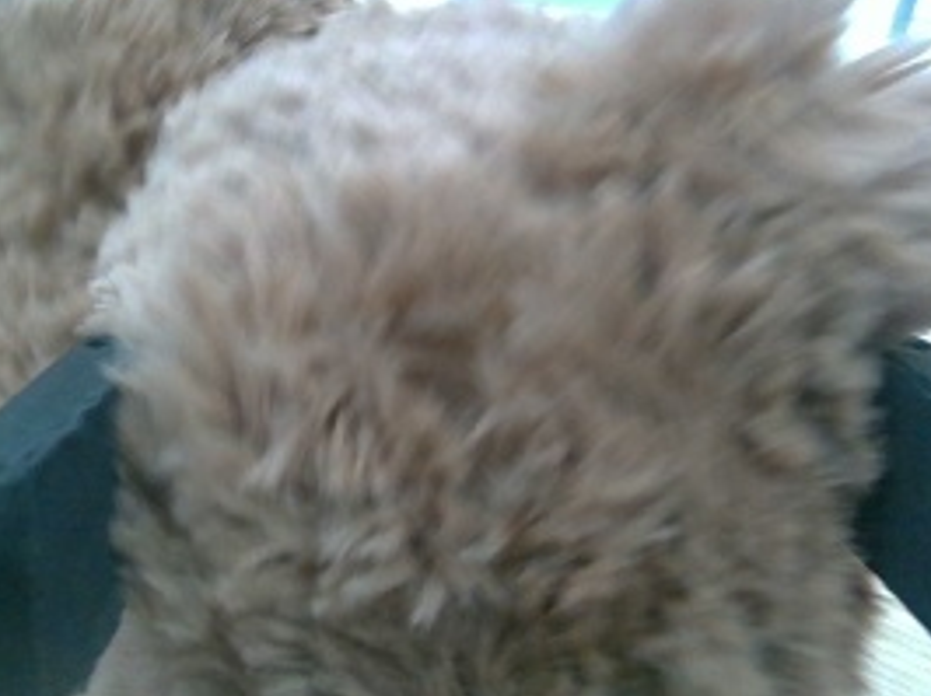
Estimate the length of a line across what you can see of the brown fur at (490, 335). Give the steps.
Physical size ≈ 8.4 cm
Edges: (113, 335), (908, 335)
Apparent size = 908 - 113 = 795 px
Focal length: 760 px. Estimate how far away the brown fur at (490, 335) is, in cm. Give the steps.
Distance from the camera = focal length · physical size / apparent size = 760 · 8.4 / 795 = 8.0 cm
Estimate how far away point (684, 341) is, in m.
0.075
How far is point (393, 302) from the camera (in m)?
0.076
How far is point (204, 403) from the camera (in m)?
0.078
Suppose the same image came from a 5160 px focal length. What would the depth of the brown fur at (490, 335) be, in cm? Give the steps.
Distance from the camera = focal length · physical size / apparent size = 5160 · 8.4 / 795 = 54.5 cm
